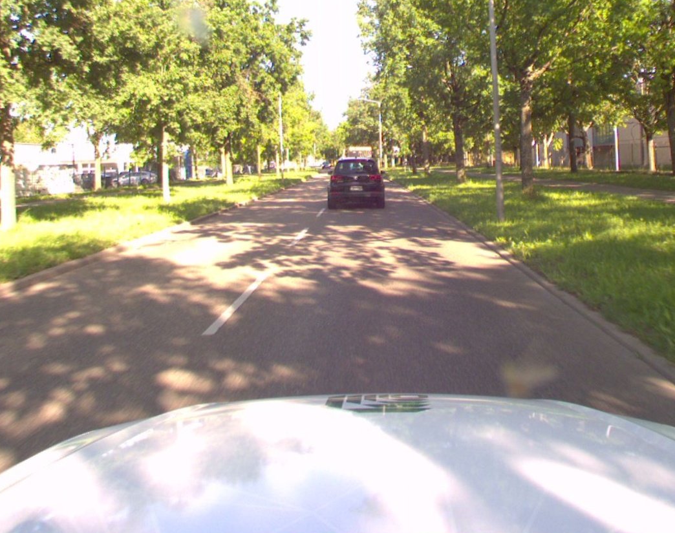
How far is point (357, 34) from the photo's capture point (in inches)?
1100

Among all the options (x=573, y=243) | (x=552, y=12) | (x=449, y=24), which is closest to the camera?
(x=573, y=243)

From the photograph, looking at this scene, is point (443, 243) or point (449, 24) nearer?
point (443, 243)

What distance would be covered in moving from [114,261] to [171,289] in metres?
3.50

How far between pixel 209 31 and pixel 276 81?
38.1ft

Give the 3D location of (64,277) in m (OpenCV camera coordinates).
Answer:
(-4.12, 0.11, 9.95)

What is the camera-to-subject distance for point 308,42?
35047 mm

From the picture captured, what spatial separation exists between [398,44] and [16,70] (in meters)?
17.2

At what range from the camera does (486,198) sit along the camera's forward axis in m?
20.6

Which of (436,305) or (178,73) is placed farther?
(178,73)

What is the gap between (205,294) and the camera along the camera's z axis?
7.80 metres

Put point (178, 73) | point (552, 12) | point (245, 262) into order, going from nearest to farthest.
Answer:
point (245, 262) < point (552, 12) < point (178, 73)

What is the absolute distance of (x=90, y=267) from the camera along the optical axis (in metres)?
10.8

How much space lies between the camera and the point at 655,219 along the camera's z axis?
1170 cm

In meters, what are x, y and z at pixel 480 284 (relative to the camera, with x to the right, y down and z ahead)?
(1.77, 0.20, 7.73)

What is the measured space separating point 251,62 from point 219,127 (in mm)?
5342

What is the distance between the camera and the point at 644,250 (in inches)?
332

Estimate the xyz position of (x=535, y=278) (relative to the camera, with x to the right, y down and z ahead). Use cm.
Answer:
(253, 13, 798)

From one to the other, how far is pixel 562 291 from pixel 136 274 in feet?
20.0

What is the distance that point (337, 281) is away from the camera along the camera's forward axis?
8.27 m

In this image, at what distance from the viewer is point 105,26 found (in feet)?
44.4

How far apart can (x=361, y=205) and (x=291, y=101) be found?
40440 mm

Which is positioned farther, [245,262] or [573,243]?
[245,262]
